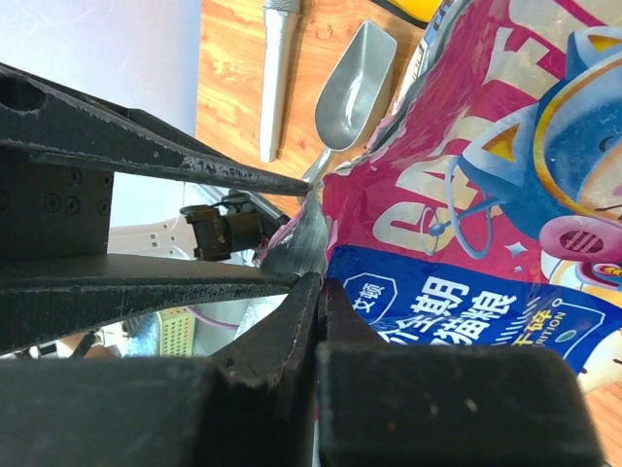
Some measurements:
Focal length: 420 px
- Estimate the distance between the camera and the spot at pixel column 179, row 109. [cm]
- Roughly 83.4 cm.
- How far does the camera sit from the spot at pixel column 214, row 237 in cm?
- Depth: 61.3 cm.
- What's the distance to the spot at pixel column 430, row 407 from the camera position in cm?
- Looks like 3.0 cm.
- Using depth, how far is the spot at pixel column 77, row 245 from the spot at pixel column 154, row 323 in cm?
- Roughly 89.9 cm.
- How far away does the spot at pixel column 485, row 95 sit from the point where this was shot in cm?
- Around 11.8 cm.
